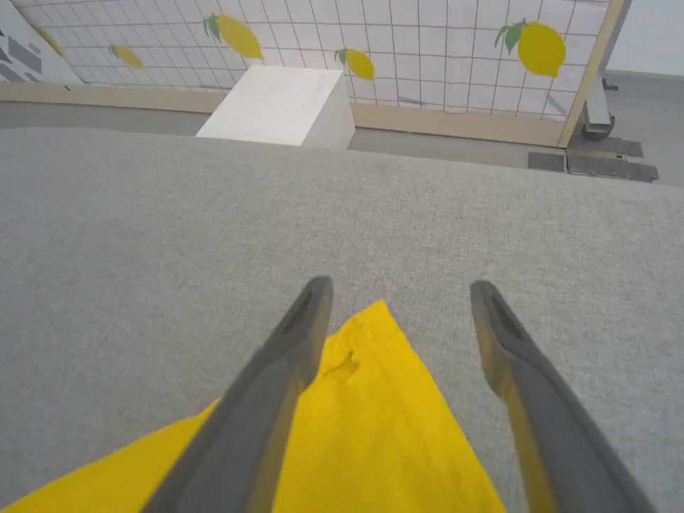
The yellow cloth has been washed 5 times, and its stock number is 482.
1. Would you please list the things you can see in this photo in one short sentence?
I can see two gripper fingers, a yellow cloth, a grey surface, a white block-like object and a white grid-patterned panel with lemons on it.
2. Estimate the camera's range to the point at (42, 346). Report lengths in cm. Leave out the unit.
21.9
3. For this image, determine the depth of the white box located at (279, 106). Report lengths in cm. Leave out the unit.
70.3
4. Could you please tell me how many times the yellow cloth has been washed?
The yellow cloth has been washed 5 times.
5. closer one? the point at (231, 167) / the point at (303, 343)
point at (303, 343)
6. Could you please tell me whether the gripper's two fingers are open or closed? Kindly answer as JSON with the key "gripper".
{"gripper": "open"}
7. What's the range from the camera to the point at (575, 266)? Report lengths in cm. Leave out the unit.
18.3
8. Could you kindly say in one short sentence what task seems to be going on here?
The gripper seems to be reaching to pick up or fold a yellow cloth on a grey surface.
